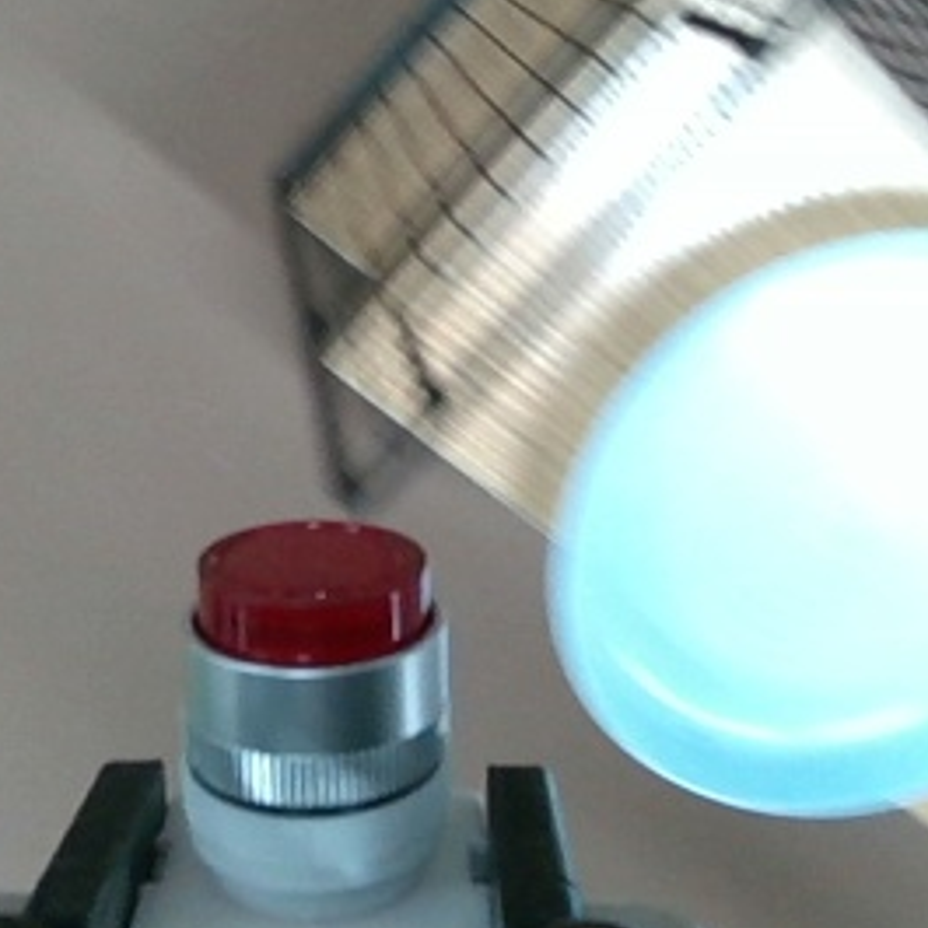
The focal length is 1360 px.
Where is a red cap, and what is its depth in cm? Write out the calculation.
Pixel: (313, 590)
Endpoints: (201, 595), (428, 595)
Size in the image = 428 - 201 = 227 px
Real size ≈ 2.2 cm
Depth = focal length · real size / size in the image = 1360 · 2.2 / 227 = 13.2 cm
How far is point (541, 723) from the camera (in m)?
0.607
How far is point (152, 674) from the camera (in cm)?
57.6
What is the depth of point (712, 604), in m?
0.402
